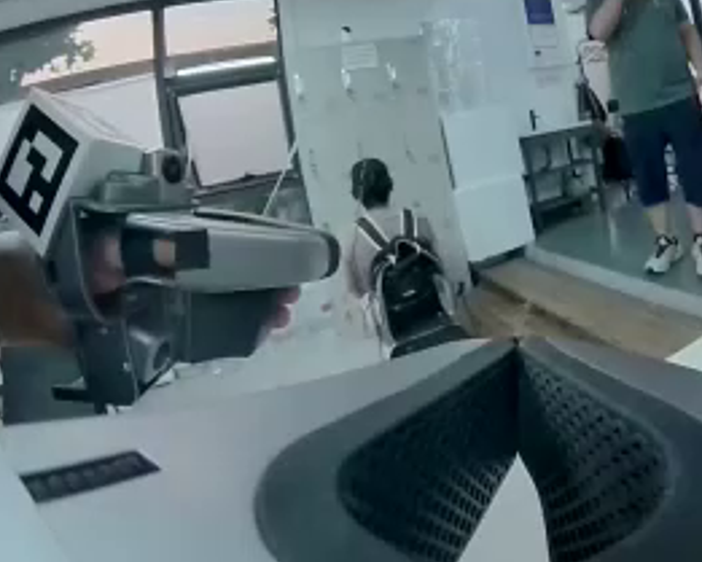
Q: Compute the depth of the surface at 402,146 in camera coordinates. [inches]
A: 100.0 inches.
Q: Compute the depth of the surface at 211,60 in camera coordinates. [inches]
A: 114.5 inches.
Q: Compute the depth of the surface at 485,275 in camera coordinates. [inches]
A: 108.8 inches.
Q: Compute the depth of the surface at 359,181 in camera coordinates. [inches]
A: 82.8 inches.
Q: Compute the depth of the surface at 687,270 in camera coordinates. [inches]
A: 60.1 inches.
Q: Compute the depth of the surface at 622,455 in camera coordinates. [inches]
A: 2.8 inches.
